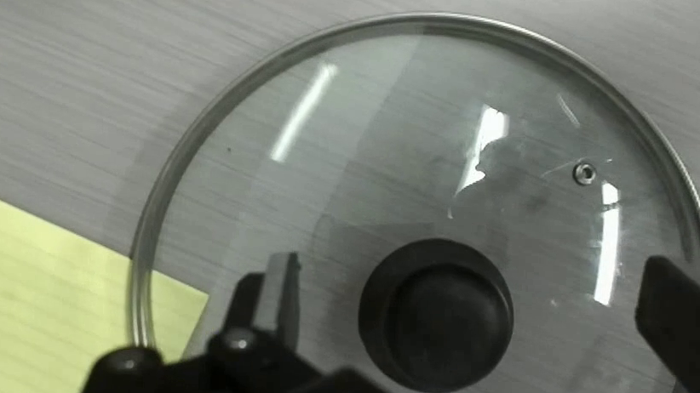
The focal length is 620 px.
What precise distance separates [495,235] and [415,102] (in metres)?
0.069

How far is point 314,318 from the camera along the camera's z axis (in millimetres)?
279

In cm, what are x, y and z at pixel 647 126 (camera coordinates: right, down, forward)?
(13.3, -3.1, 27.9)

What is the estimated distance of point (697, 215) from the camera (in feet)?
0.912

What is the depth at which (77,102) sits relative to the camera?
285 millimetres

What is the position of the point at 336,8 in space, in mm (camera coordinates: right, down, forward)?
(-6, -86, 288)

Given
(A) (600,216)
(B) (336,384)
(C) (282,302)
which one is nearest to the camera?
(B) (336,384)

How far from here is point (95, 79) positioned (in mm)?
286

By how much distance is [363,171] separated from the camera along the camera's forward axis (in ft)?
0.921

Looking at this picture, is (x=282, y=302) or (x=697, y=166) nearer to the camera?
(x=282, y=302)

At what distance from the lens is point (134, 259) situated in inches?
10.85

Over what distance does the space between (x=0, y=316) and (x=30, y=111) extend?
0.305 ft

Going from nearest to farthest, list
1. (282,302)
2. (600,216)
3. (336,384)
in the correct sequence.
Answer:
(336,384) < (282,302) < (600,216)

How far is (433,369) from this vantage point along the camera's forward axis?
0.775ft

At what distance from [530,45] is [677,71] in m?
0.070

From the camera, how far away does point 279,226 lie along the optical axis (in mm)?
281

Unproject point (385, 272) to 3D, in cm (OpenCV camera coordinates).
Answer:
(1.4, 3.1, 25.5)

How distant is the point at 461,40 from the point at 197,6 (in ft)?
0.399

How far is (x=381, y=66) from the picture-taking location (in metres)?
0.282

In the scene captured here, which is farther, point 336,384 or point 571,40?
point 571,40

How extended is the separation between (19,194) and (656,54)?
11.68 inches

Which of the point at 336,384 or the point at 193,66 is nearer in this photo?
the point at 336,384

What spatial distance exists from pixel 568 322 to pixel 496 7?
14.7cm
